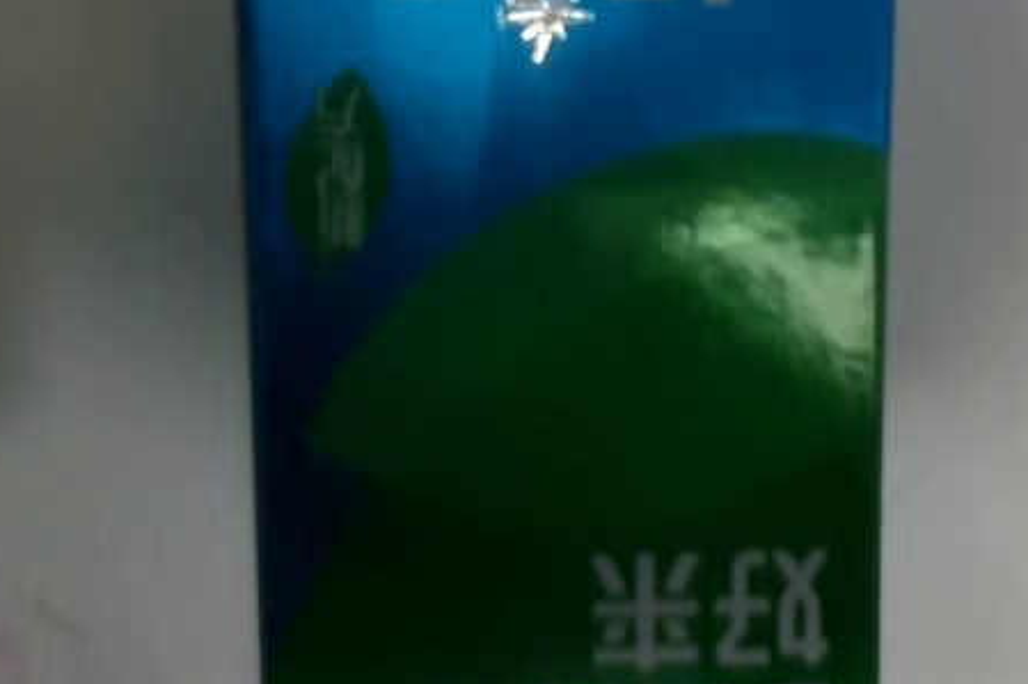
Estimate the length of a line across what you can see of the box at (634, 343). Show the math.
Actual span ≈ 5.2 cm
Opposite edges: (252, 343), (882, 343)
Span in pixels = 882 - 252 = 630 px
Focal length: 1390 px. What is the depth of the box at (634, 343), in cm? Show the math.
Depth = focal length × actual span / span in pixels = 1390 × 5.2 / 630 = 11.5 cm
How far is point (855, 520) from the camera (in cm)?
11.8
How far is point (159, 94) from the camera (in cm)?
15.7
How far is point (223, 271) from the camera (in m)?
0.160
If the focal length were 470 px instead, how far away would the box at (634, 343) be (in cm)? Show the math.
Depth = focal length × actual span / span in pixels = 470 × 5.2 / 630 = 3.9 cm
